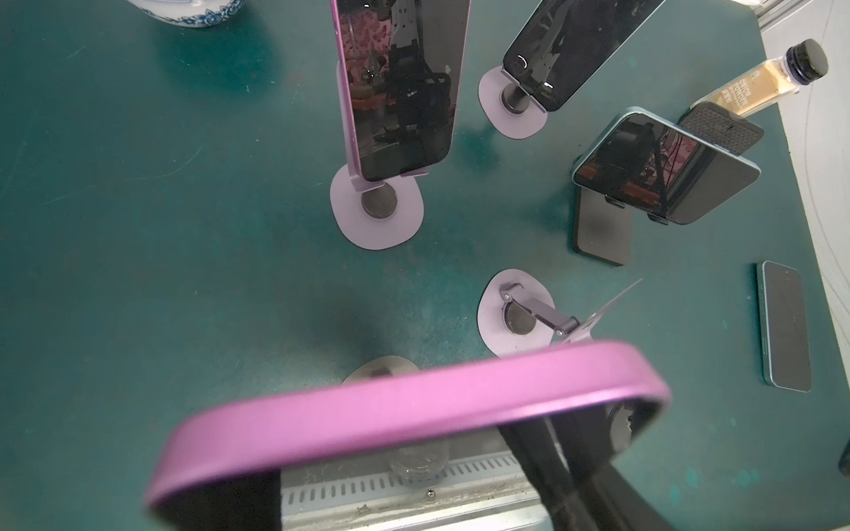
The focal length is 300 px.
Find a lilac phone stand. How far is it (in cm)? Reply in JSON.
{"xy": [518, 115], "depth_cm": 33.5}
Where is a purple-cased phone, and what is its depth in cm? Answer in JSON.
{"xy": [338, 423], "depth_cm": 3.4}
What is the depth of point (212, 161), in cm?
24.5
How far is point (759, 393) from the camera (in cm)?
35.3
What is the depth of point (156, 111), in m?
0.24
